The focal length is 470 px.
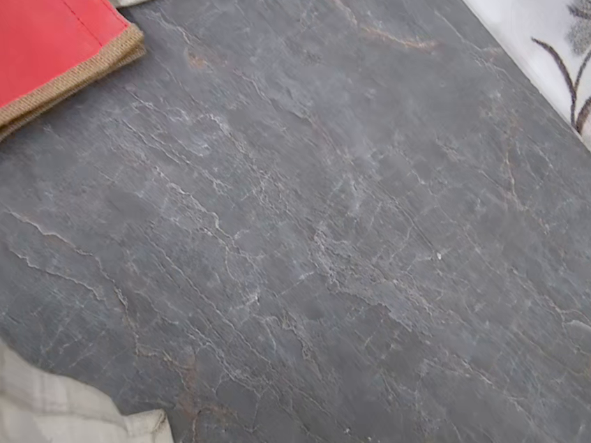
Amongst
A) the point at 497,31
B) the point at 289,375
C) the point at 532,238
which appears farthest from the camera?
the point at 497,31

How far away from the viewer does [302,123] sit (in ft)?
1.315

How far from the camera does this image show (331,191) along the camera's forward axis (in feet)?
1.242

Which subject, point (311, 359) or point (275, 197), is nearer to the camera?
point (311, 359)

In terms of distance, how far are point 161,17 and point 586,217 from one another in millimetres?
398

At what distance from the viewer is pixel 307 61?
1.407ft

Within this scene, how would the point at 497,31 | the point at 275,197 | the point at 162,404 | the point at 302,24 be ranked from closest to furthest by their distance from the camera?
the point at 162,404 → the point at 275,197 → the point at 302,24 → the point at 497,31

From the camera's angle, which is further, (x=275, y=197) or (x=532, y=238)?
(x=532, y=238)

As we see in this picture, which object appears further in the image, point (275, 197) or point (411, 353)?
point (275, 197)

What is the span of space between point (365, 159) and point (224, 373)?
19.9cm

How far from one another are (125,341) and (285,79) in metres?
0.239

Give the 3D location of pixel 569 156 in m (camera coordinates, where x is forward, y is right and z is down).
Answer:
(0.446, 0.250, -0.052)

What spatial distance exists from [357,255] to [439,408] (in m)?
0.118

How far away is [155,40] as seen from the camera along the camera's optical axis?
404 mm

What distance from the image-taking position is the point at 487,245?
0.388 meters

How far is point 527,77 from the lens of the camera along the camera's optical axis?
0.481m

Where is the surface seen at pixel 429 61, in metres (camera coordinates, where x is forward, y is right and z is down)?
(0.460, 0.124, -0.134)

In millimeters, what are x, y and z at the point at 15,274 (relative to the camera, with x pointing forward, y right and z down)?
(302, -183, 33)

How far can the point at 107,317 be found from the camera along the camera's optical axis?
0.994ft

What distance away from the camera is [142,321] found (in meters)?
0.306

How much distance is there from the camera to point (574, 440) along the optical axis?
333mm

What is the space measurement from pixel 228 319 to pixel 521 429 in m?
0.223

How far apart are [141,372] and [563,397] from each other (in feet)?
1.006
